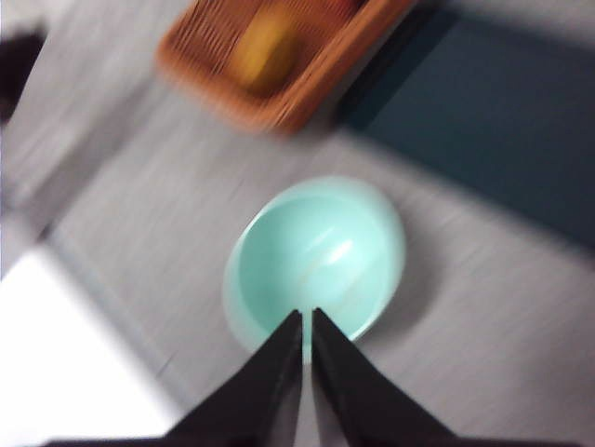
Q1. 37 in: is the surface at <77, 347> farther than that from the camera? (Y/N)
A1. N.

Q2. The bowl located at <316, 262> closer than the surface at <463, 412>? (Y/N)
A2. N.

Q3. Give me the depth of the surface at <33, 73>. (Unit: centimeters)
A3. Roughly 61.3 cm.

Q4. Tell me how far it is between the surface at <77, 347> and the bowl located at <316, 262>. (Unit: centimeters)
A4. ~23.4 cm

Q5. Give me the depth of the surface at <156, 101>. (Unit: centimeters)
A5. Close to 49.9 cm.

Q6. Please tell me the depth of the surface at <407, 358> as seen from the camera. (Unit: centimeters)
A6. Estimated at 29.4 cm.

